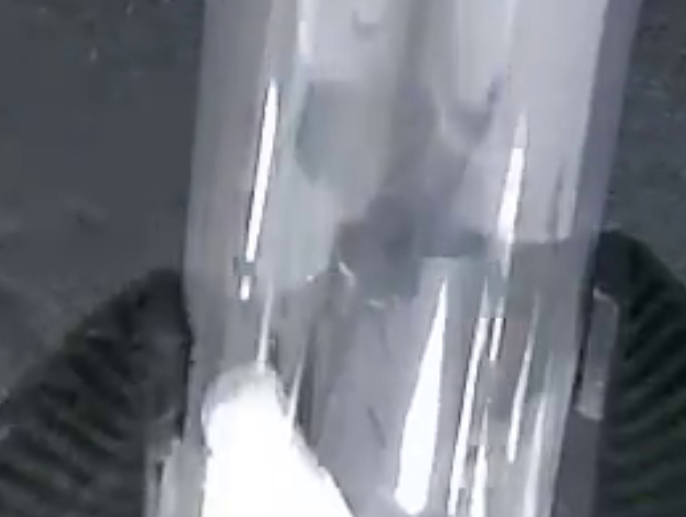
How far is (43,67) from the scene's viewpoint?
0.18 m

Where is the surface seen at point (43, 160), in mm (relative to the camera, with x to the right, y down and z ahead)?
(-46, -15, 188)

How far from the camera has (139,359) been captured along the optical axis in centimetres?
11.8

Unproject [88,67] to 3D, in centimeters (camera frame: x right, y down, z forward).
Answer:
(-3.7, -2.8, 17.8)

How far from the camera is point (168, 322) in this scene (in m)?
0.12

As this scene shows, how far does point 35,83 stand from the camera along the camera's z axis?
0.18 meters

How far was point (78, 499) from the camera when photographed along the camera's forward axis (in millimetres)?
102

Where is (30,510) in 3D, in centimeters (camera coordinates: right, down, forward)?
(-2.4, 2.0, 10.0)

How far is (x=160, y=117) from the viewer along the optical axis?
0.18 meters

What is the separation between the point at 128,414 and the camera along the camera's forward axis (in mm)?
111

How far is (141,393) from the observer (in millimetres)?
114

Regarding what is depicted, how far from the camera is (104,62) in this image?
0.18 m
